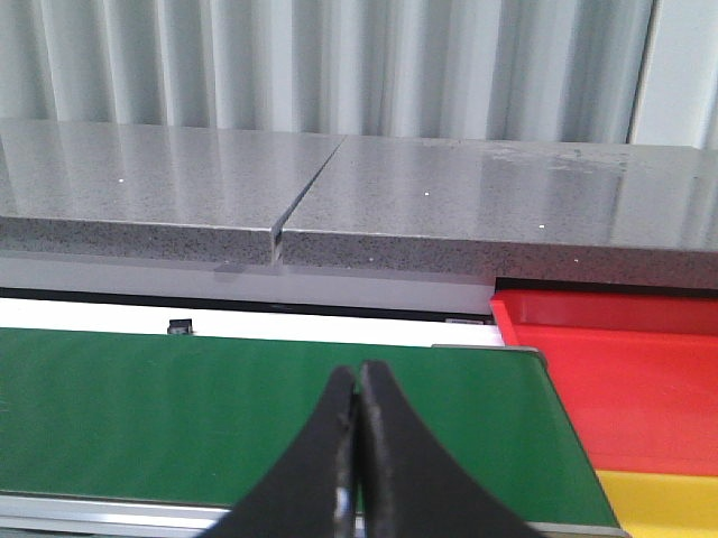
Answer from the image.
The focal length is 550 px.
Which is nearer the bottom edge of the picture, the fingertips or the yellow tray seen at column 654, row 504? The yellow tray seen at column 654, row 504.
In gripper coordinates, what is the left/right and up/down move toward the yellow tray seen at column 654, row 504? Right: 17.4cm; down: 18.4cm.
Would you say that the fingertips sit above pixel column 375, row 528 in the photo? Yes.
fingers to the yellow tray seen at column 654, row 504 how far Roughly 30.1cm.
